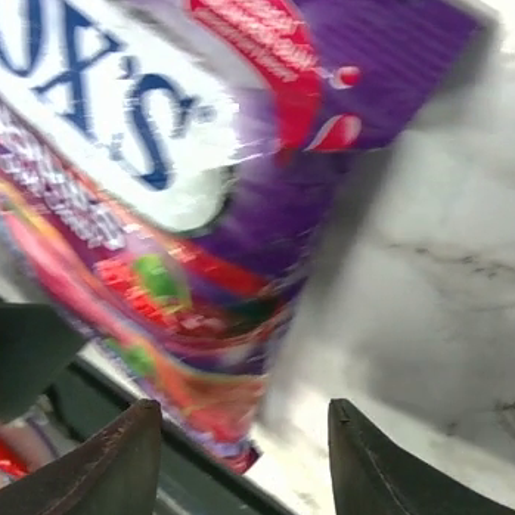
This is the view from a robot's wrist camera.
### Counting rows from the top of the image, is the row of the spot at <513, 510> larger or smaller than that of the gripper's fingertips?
The row number is larger for the spot at <513, 510>.

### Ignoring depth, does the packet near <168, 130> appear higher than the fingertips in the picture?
Yes.

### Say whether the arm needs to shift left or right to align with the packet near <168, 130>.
My answer: left.

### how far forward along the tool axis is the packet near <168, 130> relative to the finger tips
0.8 cm more.

